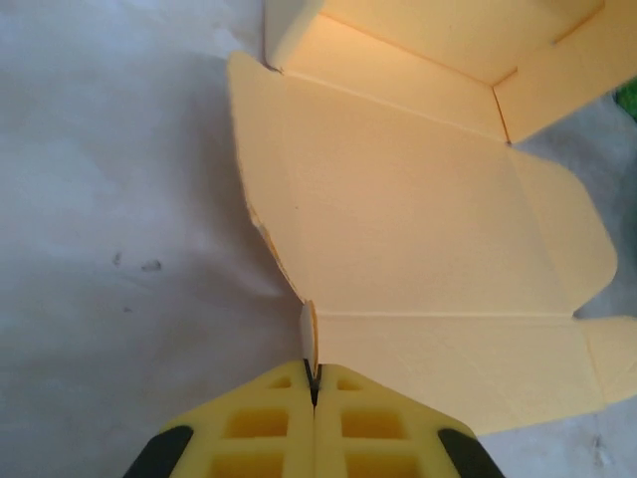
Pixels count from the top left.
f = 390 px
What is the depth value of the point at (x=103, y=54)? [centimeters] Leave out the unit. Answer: 12.8
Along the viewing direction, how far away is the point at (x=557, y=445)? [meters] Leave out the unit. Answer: 0.170
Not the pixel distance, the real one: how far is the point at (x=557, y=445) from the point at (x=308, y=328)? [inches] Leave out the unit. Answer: 5.3
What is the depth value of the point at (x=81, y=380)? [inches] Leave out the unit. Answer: 3.9
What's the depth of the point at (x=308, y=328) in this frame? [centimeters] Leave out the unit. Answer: 12.2
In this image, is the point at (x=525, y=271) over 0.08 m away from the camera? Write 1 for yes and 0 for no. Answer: 1
